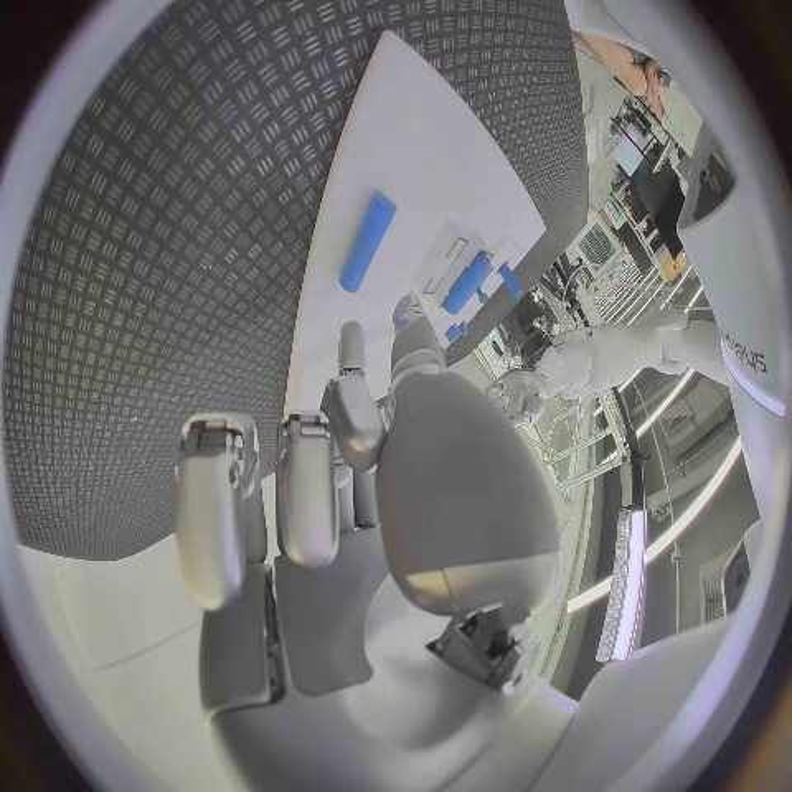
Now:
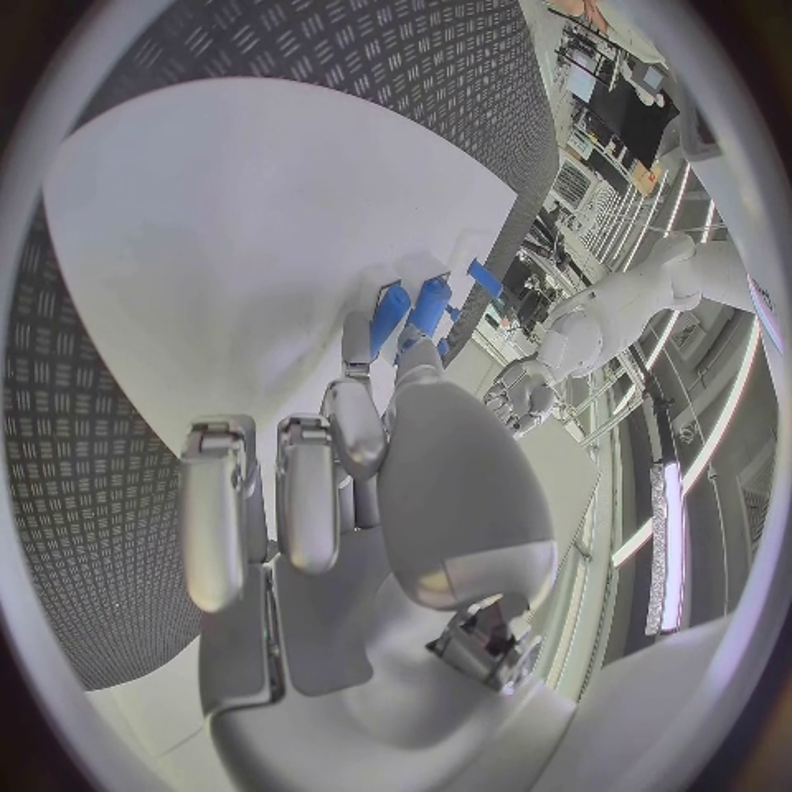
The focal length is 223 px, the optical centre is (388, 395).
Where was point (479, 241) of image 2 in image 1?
[512, 248]
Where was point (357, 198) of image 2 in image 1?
[465, 177]
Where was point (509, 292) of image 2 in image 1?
[516, 325]
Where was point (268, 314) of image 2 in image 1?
[405, 209]
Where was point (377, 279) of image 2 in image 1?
[457, 230]
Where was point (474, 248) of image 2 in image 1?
[507, 252]
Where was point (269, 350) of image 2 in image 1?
[392, 233]
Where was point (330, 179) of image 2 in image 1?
[460, 159]
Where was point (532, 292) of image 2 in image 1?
[538, 332]
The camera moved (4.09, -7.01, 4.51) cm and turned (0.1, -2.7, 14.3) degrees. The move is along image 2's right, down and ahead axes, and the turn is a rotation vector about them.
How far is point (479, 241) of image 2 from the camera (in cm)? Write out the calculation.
Same point in image 1: (512, 248)
Lens distortion: too large to triangulate
Estimated depth ≈ 21.8 cm
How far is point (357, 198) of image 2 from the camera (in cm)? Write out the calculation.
Same point in image 1: (465, 177)
Lens distortion: too large to triangulate
Estimated depth ≈ 7.8 cm
